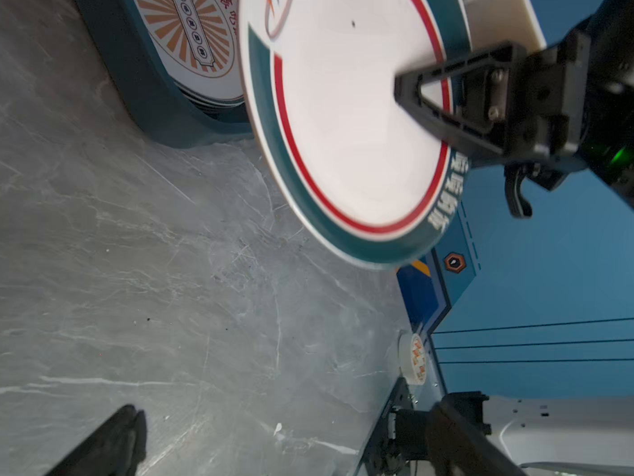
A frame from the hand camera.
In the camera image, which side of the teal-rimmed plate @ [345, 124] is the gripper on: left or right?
Left.
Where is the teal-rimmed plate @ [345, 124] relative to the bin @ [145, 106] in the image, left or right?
Right.
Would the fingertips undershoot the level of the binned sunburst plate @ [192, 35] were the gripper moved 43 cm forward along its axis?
Nope.
